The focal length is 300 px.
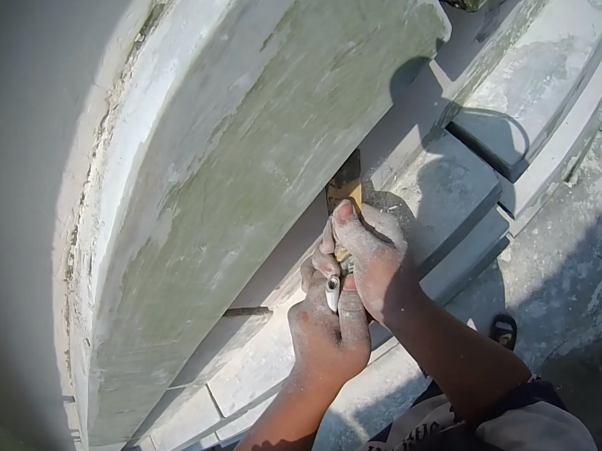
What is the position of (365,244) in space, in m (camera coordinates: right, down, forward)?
(0.049, 0.014, 0.220)

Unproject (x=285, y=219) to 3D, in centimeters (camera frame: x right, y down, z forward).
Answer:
(-0.7, -0.2, 12.8)

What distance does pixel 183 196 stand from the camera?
9.0cm

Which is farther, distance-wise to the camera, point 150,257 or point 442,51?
point 442,51

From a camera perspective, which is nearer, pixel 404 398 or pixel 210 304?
pixel 210 304

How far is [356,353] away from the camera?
0.226m

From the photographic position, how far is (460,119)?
272 mm

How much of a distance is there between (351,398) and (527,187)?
4.568ft

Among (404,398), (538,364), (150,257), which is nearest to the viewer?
(150,257)

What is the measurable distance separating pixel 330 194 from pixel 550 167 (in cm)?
47.1

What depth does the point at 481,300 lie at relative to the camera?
1.057 meters

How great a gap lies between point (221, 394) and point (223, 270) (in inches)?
18.44

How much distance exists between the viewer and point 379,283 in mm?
213

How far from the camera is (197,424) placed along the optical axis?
51.7 cm

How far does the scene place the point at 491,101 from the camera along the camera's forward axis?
9.78 inches

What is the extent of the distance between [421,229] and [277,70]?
25.8 centimetres

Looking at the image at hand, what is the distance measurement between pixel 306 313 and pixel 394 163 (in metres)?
0.171

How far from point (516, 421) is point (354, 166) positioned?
0.292 m

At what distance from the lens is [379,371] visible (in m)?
1.303

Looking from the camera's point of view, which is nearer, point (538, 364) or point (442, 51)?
point (442, 51)

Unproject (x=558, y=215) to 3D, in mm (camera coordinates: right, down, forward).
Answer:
(1068, -60, 873)

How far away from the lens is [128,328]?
0.401 ft

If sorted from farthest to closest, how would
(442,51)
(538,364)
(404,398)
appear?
(404,398) → (538,364) → (442,51)
